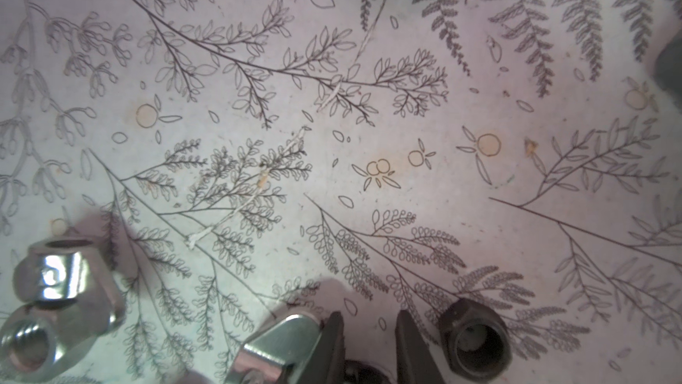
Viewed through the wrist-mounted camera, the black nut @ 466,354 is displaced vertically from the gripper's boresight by 0.2 inches down.
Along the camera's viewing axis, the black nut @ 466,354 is 3.6 inches out.
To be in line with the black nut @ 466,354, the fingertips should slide 1.4 inches to the right.
